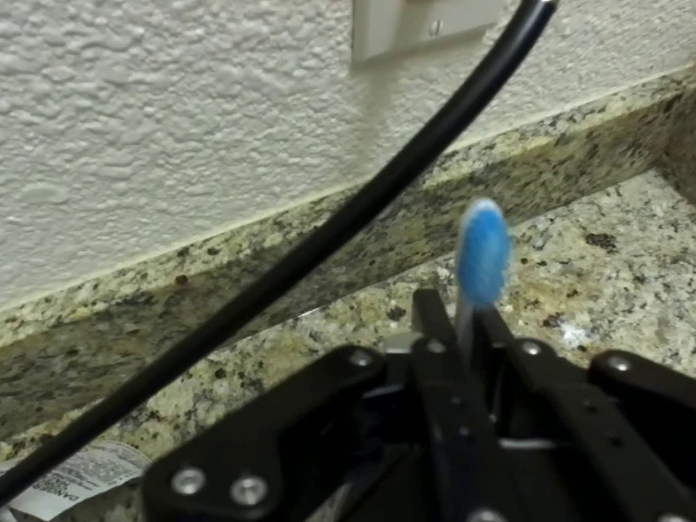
- From the camera's point of view, is the point at 132,457 or the toothbrush at 483,250 farther away? Tell me briefly.
- Probably the point at 132,457.
- Tell me the distance from the viewpoint to the point at 370,143. Tell me briefly.
- Looks like 25.5cm.
- Is the point at 426,313 farther from the camera than the point at 156,138?
- no
